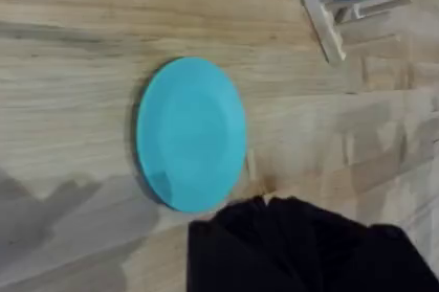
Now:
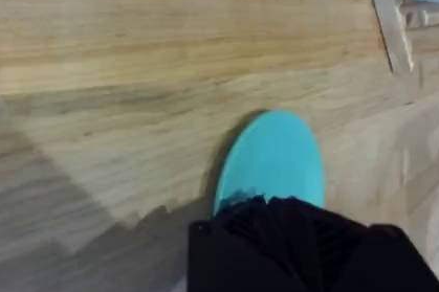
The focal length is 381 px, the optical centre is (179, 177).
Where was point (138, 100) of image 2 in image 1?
[75, 40]
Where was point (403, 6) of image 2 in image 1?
[329, 4]
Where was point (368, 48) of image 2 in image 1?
[298, 38]
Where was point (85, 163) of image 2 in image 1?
[31, 75]
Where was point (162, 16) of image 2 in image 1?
out of view
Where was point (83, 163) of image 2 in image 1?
[29, 75]
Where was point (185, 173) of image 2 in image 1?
[114, 101]
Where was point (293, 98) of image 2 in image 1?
[218, 65]
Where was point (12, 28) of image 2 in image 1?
out of view
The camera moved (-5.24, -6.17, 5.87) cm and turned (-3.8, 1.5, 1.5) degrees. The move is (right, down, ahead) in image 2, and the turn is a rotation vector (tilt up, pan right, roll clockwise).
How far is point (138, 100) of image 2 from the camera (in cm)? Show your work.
Match in image 1: (75, 40)
Lens distortion: small
Without the rotation = (75, 40) rotated by (3.8, -1.5, -1.5) degrees = (57, 13)
Shift in y = 13 - 100 = -87 px
Pixels from centre = 13 - 177 = -164 px
Depth = (focal length * move down - pixels from centre * move ahead) / shift = (381 * (-6.17) - (-164) * 5.87) / (-87) = (-2350.77 - (-962.68)) / (-87) = -1388.09 / (-87) = 16.0 cm
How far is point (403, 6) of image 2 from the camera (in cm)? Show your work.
Match in image 1: (329, 4)
Lens distortion: small
Without the rotation = (329, 4) rotated by (3.8, -1.5, -1.5) degrees = (317, -29)
Shift in x = 317 - 403 = -86 px
Pixels from centre = 317 - 179 = 138 px
Depth = (focal length * move right - pixels from centre * move ahead) / shift = (381 * (-5.24) - 138 * 5.87) / (-86) = (-1996.44 - 810.06) / (-86) = -2806.5 / (-86) = 32.6 cm
